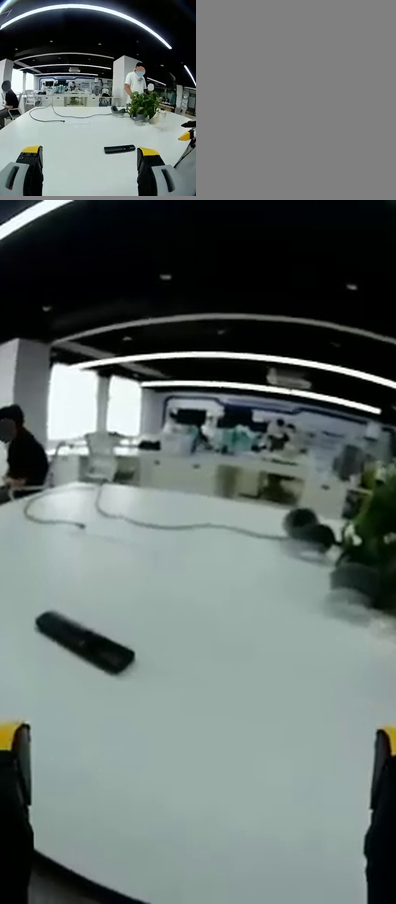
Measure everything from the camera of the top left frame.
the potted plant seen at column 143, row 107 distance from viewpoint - 0.71 m.
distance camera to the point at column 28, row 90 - 2.08 m.
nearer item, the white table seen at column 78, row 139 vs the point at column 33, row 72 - The white table seen at column 78, row 139.
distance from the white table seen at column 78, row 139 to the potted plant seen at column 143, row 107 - 0.63 m.
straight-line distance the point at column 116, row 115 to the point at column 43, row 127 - 0.68 m.
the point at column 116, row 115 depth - 0.87 m.
